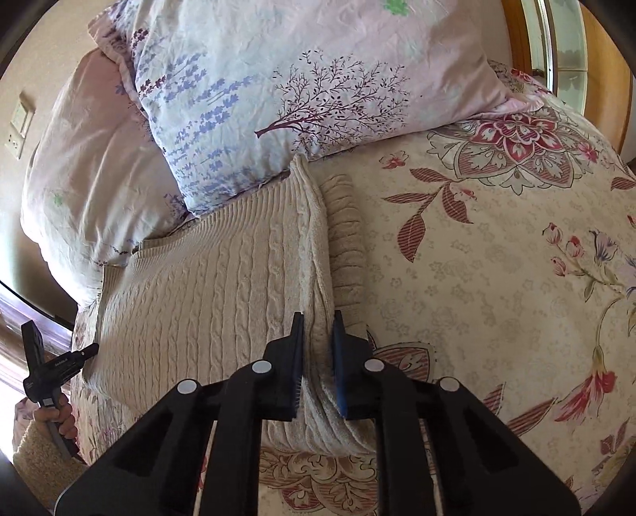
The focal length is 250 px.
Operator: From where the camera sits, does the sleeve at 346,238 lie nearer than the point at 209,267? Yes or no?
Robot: yes
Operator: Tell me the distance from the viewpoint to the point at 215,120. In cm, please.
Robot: 19.8 cm
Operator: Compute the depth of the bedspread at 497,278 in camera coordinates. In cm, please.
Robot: 12.0 cm
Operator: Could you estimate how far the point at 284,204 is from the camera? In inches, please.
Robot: 8.3 in
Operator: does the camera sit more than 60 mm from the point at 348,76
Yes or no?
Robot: yes
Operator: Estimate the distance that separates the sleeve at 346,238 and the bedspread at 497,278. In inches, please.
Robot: 4.1 in
